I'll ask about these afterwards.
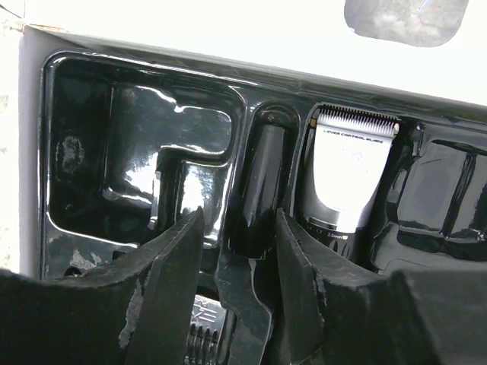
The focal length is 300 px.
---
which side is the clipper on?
right
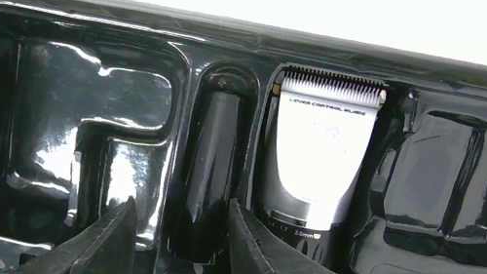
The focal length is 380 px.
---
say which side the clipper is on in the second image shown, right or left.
right
